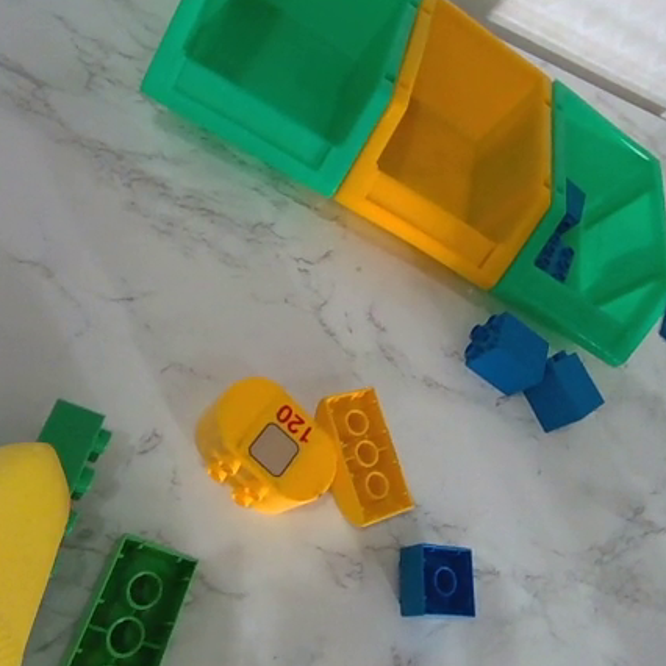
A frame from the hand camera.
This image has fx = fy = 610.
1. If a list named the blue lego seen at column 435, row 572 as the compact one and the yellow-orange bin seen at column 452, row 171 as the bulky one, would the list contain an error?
no
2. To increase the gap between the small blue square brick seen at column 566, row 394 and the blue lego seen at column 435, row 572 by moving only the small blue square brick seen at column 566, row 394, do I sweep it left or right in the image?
right
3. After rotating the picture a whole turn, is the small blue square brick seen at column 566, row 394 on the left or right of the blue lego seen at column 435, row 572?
right
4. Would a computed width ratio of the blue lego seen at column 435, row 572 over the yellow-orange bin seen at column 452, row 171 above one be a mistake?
yes
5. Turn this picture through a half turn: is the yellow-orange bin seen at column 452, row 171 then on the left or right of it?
left
